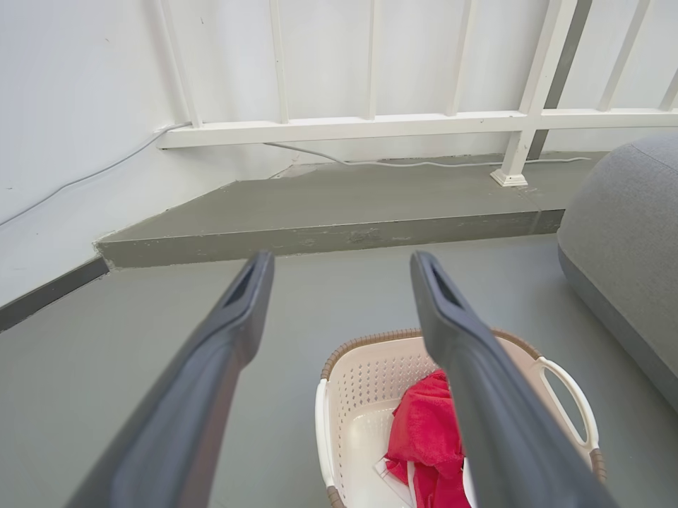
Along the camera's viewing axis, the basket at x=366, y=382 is 48 centimeters out.
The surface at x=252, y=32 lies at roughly 78 centimeters from the camera.
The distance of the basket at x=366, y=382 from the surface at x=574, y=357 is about 39 centimeters.
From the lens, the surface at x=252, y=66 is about 83 centimeters away.
